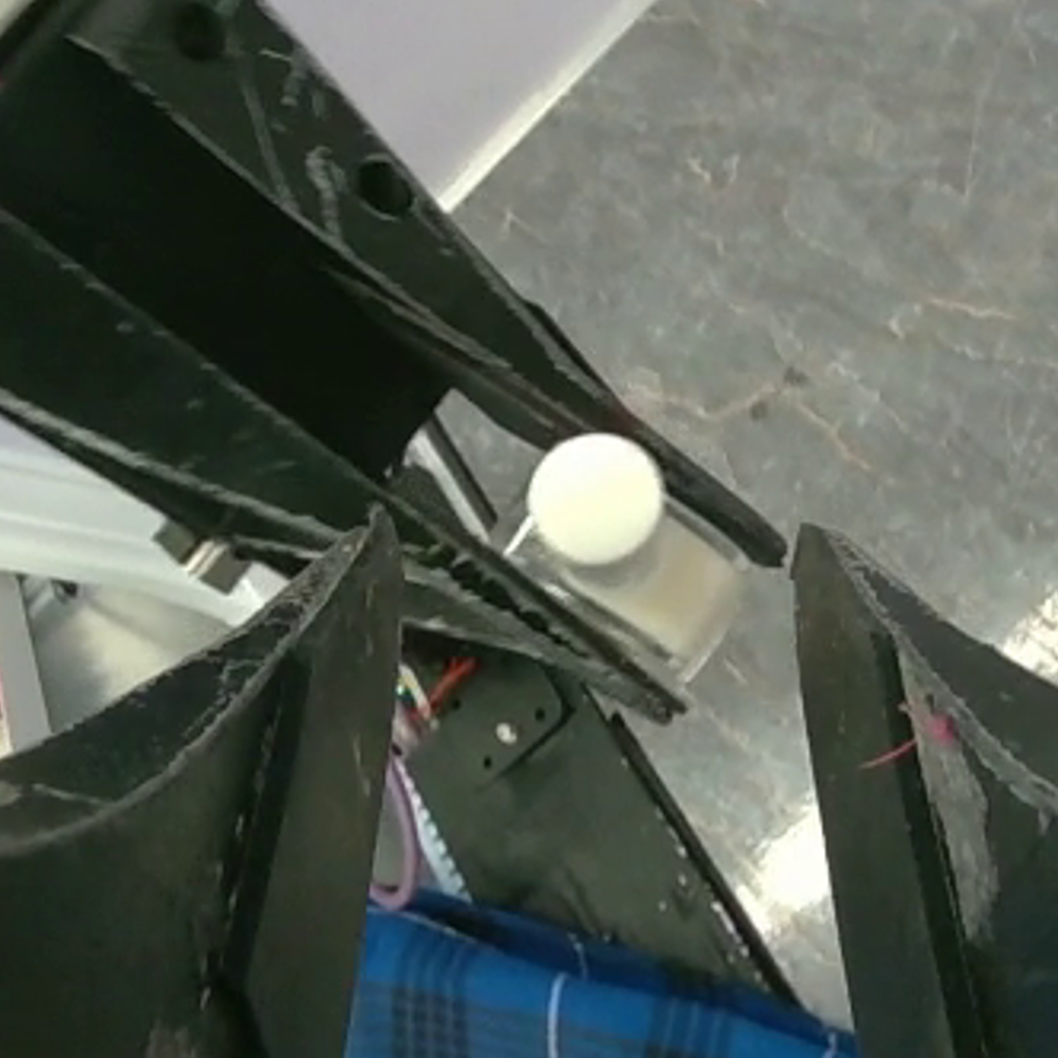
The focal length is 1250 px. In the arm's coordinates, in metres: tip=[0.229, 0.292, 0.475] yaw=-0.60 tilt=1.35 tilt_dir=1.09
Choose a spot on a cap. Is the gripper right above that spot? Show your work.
Cap: pixel (594, 498)
Going straight down, the gripper lands at: (726, 621)
Error right in the picture: about 0.000 m
Error up in the picture: about 0.006 m
Picture right, in the arm's axes = (cos(yaw), sin(yaw)) = (cos(-0.60), sin(-0.60)) = (0.825, -0.565)
Picture up, in the arm's axes = (-sin(yaw), cos(yaw)) = (0.565, 0.825)
Move = error right * picture right + error up * picture up = 0.000 * (0.825, -0.565) + 0.006 * (0.565, 0.825) = (0.003, 0.005) m
Target = tip + move = (0.229, 0.292) + (0.003, 0.005) = (0.232, 0.297) m
Distance to move = sqrt(0.003^2 + 0.005^2) = 0.006 m
Lined up (within 0.02 m)? 0.006 < 0.02, so yes
